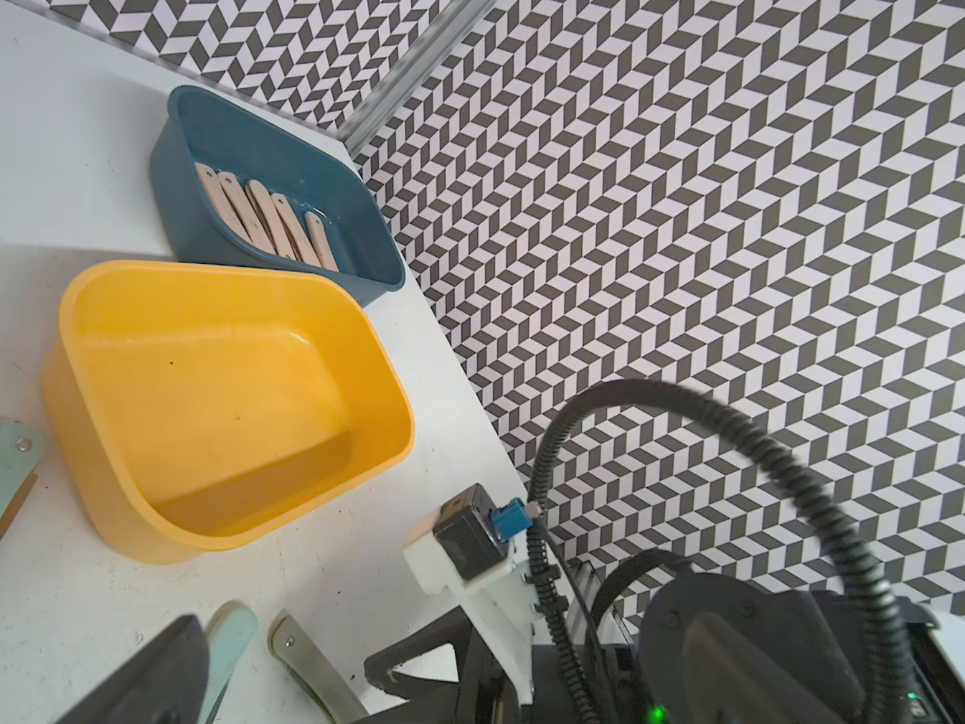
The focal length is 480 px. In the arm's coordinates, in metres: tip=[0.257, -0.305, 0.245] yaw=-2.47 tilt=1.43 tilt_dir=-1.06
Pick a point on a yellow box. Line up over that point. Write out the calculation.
Yellow box: pixel (227, 400)
Spot straight below the gripper: below the picture
Error right in the picture ≈ 0.015 m
Error up in the picture ≈ 0.220 m
Picture right, in the arm's axes = (cos(yaw), sin(yaw)) = (cos(-2.47), sin(-2.47)) = (-0.783, -0.622)
Picture up, in the arm's axes = (-sin(yaw), cos(yaw)) = (0.622, -0.783)
Move = error right * picture right + error up * picture up = 0.015 * (-0.783, -0.622) + 0.220 * (0.622, -0.783) = (0.125, -0.182) m
Target = tip + move = (0.257, -0.305) + (0.125, -0.182) = (0.382, -0.487) m
Length of the move = sqrt(0.125^2 + (-0.182)^2) = 0.221 m
Lined up to begin with (within 0.02 m)? 0.221 >= 0.02, so no
